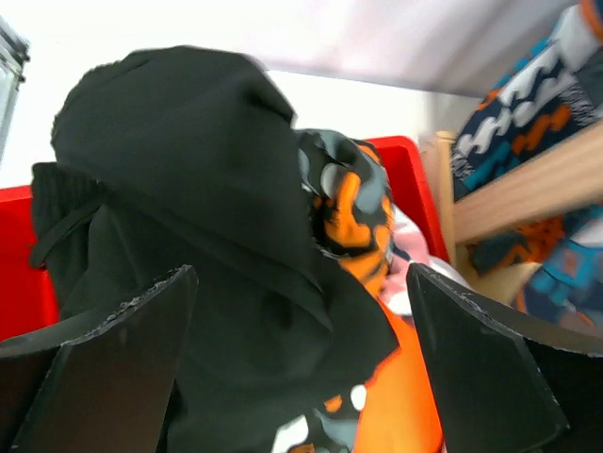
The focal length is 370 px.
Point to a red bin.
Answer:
[19,245]

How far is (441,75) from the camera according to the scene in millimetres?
491

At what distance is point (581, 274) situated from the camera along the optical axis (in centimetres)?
24.5

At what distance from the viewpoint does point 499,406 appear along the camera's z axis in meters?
0.08

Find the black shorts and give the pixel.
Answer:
(180, 160)

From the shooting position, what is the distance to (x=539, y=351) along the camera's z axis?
0.214 feet

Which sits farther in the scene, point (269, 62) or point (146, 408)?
point (269, 62)

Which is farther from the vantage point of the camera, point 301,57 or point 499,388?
point 301,57

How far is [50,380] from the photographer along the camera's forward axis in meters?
0.07

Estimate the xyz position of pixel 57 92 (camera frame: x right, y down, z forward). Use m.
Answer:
(-0.291, -0.167, 0.448)

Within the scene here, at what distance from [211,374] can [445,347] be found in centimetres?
16.2

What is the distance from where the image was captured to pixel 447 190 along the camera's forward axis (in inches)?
16.72

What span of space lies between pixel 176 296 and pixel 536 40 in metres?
0.50

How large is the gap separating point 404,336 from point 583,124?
1.072 ft

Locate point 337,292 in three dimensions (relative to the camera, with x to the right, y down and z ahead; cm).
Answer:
(2.5, 3.8, 22.3)

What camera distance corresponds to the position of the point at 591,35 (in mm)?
339

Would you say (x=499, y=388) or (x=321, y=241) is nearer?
(x=499, y=388)

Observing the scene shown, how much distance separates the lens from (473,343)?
0.09 m

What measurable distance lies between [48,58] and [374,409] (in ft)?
1.77
